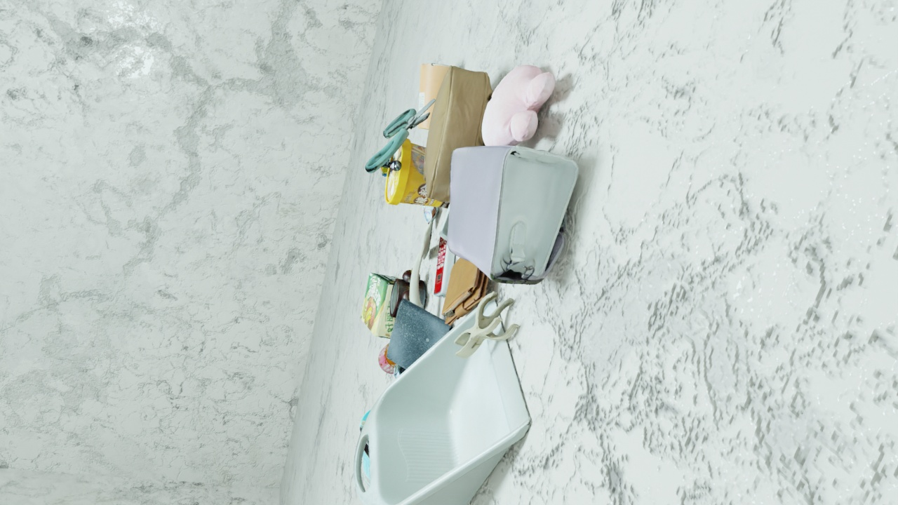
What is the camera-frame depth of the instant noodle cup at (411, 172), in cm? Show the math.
Edge pixels: (409, 139), (409, 204)
True size parallel to the image plane ≈ 11.4 cm
Size in pixels = 204 - 139 = 65 px
Focal length ≈ 640 px
Distance = focal length * true size / size in pixels = 640 * 11.4 / 65 = 112.2 cm
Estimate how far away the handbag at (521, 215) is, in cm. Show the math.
Edge pixels: (516, 145), (516, 283)
True size parallel to the image plane ≈ 16.1 cm
Size in pixels = 283 - 145 = 138 px
Distance = focal length * true size / size in pixels = 640 * 16.1 / 138 = 74.7 cm
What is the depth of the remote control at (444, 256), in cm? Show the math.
Edge pixels: (448, 217), (439, 297)
True size parallel to the image plane ≈ 13.5 cm
Size in pixels = sqrt((448 - 439)^2 + (297 - 217)^2) = 81 px
Distance = focal length * true size / size in pixels = 640 * 13.5 / 81 = 106.7 cm
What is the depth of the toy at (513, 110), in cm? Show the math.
Edge pixels: (533, 65), (498, 146)
True size parallel to the image plane ≈ 11.2 cm
Size in pixels = sqrt((533 - 498)^2 + (146 - 65)^2) = 88 px
Distance = focal length * true size / size in pixels = 640 * 11.2 / 88 = 81.5 cm
